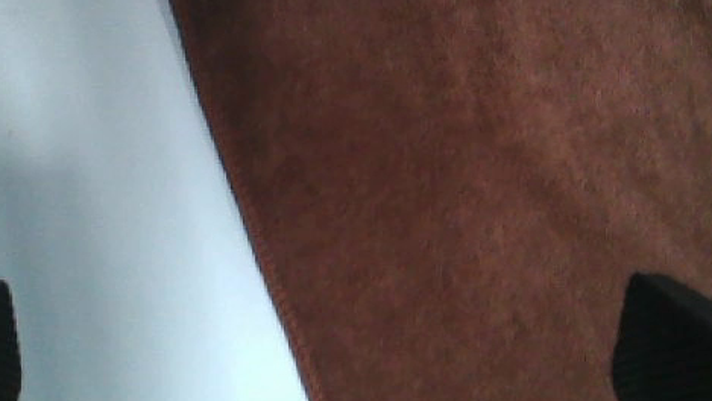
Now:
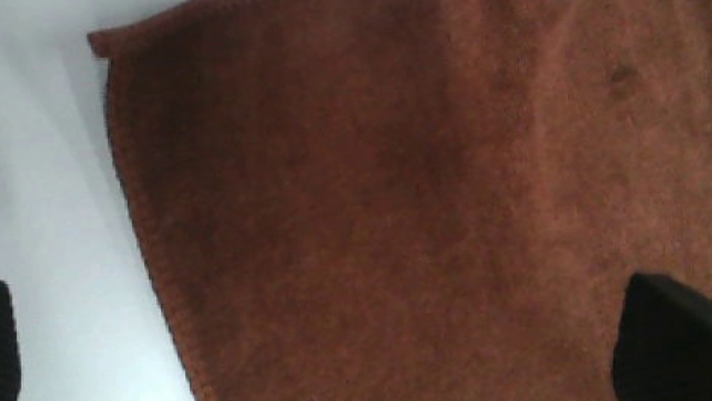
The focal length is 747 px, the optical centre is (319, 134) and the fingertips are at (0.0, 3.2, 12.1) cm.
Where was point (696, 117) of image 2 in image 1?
out of view
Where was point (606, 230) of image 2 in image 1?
[582, 87]
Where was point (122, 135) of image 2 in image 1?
out of view
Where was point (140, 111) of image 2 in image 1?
out of view
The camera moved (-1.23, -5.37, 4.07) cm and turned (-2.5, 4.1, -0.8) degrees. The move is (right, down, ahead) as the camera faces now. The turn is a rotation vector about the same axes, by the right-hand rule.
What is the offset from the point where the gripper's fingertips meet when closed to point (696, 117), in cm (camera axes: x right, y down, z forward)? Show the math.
Same point in image 1: out of view, so can't triangulate
Depth ≈ 22.6 cm
Right of the camera = (x - centre x) · depth / focal length = (696 - 319) · 22.6 / 747 = 11.4 cm
Down from the camera = (y - centre y) · depth / focal length = (117 - 134) · 22.6 / 747 = -0.5 cm
Offset = (right, down, depth) - fingertips = (11.4, -0.5, 22.6) - (0.0, 3.2, 12.1) = (11.4, -3.7, 10.5) cm
Between the fingers? no
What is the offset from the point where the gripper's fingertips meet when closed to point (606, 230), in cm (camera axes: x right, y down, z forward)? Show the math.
Same point in image 1: (582, 87)
Lens distortion: small
Corrected for the turn = (582, 87) rotated by (2.5, -4.1, 0.8) degrees = (525, 59)
Disparity in y = 59 - 230 = -171 px
Pixels from centre = 59 - 134 = -75 px
Depth = (focal length · move down - pixels from centre · move ahead) / disparity = (747 · (-5.37) - (-75) · 4.07) / (-171) = (-4011.39 - (-305.25)) / (-171) = -3706.14 / (-171) = 21.7 cm
Right of the camera = (x - centre x) · depth / focal length = (606 - 319) · 21.7 / 747 = 8.3 cm
Down from the camera = (y - centre y) · depth / focal length = (230 - 134) · 21.7 / 747 = 2.8 cm
Offset = (right, down, depth) - fingertips = (8.3, 2.8, 21.7) - (0.0, 3.2, 12.1) = (8.3, -0.4, 9.6) cm
Between the fingers? no
